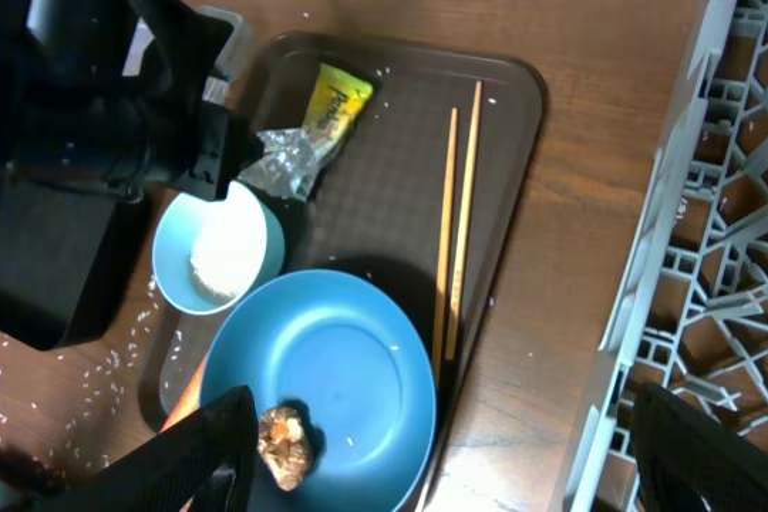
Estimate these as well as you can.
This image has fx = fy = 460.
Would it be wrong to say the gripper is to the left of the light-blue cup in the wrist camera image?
yes
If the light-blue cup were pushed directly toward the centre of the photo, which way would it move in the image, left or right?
right
